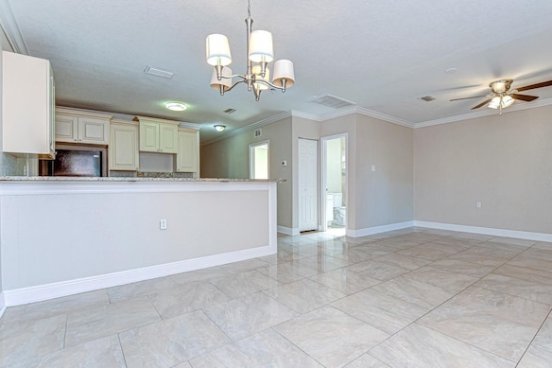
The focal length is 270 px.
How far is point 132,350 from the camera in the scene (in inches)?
68.4

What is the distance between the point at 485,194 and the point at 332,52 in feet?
15.8

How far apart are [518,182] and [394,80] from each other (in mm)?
3502

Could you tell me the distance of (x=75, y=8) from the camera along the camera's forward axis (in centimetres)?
235

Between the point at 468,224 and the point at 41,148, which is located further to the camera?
the point at 468,224

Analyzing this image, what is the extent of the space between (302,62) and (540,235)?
537cm

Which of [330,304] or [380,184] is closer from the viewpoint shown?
[330,304]

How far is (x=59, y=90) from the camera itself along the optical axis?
4.25m

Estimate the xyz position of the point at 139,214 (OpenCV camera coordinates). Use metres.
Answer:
(-1.51, 0.33, 3.03)

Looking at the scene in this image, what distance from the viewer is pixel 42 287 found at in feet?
8.27

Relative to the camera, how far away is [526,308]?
231 centimetres

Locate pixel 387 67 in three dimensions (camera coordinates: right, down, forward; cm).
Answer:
(143, -150, 351)

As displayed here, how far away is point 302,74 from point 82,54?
2.63 m

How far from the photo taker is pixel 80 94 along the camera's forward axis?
446cm

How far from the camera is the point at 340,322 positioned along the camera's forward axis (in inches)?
82.2

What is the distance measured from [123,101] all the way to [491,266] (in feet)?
20.3

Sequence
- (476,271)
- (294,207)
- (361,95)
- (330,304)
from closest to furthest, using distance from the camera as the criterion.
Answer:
1. (330,304)
2. (476,271)
3. (361,95)
4. (294,207)

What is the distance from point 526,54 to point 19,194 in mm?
5431

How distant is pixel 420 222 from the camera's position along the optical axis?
6.68m

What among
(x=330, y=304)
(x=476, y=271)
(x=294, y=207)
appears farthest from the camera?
(x=294, y=207)

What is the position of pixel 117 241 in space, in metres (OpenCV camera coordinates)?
(-1.67, 0.61, 2.90)

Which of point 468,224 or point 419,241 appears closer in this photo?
point 419,241

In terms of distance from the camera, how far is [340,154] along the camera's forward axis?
8.35m
